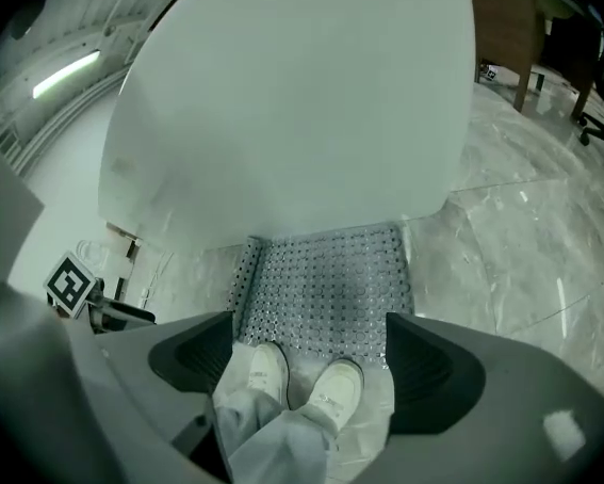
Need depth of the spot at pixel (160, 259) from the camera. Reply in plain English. Relative to the camera, the spot at pixel (160, 259) sits at a depth of 44.3 in.
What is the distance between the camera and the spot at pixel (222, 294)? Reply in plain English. The spot at pixel (222, 294) has a depth from the camera of 23.7 in.
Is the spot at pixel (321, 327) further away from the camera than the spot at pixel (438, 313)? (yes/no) yes
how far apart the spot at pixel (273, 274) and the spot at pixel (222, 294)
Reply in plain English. The Euclidean distance from the spot at pixel (273, 274) to the spot at pixel (222, 294) measures 10.6 in.
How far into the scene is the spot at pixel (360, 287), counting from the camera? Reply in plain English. The spot at pixel (360, 287) appears at a camera distance of 14.8 in.
